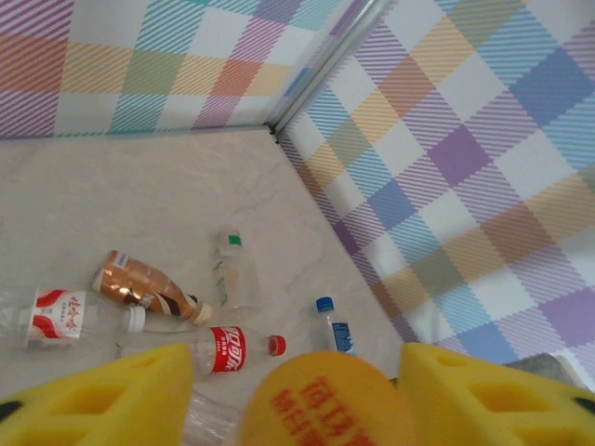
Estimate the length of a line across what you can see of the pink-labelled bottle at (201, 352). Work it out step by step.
Real size: about 6.0 cm
Opposite edges: (200, 329), (203, 373)
Size in the image = sqrt((203 - 200)^2 + (373 - 329)^2) = 44 px
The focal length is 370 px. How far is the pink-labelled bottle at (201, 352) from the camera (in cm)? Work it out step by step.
Distance = focal length * real size / size in the image = 370 * 6.0 / 44 = 50.5 cm
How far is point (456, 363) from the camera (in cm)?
7.7
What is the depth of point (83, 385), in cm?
6.9
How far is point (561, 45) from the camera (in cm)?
55.9
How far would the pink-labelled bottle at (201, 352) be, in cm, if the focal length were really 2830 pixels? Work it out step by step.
Distance = focal length * real size / size in the image = 2830 * 6.0 / 44 = 385.9 cm
